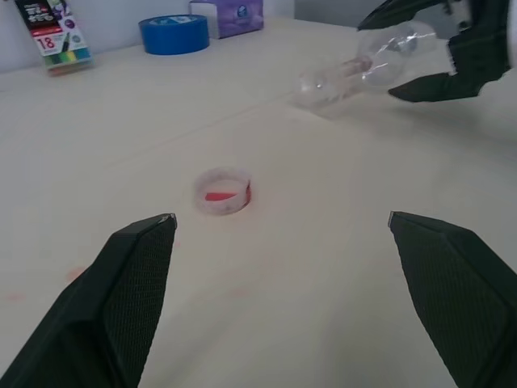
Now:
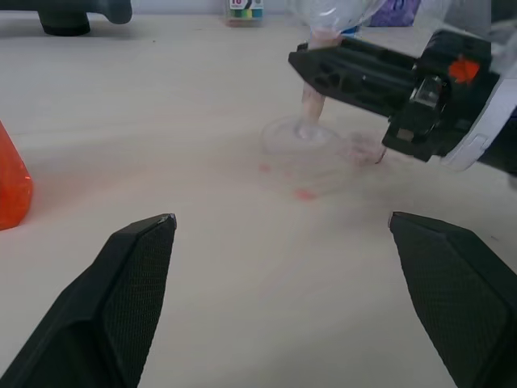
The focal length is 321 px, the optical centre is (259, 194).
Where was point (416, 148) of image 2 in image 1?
moved
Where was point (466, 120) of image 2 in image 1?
moved
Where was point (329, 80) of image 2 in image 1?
moved
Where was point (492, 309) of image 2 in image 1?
on the gripper
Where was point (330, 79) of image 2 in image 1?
moved
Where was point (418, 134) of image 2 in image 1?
moved
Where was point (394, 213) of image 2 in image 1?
on the gripper
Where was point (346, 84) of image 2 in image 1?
moved
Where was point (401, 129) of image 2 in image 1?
moved
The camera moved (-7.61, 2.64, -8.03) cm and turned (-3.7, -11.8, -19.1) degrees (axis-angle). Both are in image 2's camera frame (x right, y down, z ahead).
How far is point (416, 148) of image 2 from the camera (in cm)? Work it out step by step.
Match in image 1: it moved, so can't triangulate
Depth ≈ 18.0 cm
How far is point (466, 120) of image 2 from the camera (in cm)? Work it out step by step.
Match in image 1: it moved, so can't triangulate
Depth ≈ 16.0 cm
